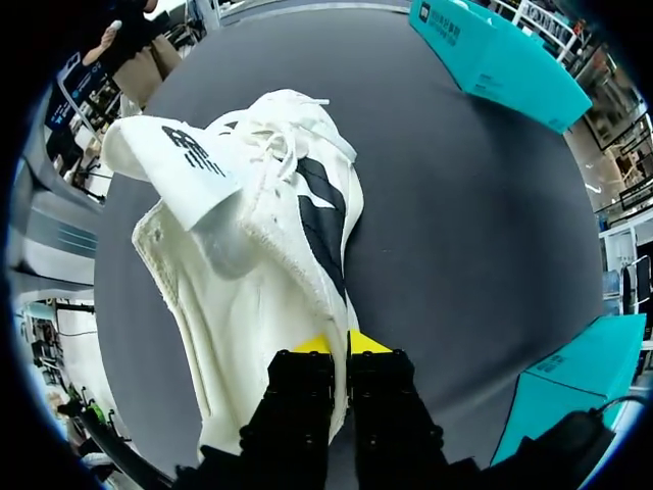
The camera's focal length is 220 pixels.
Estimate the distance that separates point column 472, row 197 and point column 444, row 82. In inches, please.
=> Around 8.3 in, point to point.
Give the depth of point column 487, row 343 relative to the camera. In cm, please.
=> Depth: 16.6 cm.
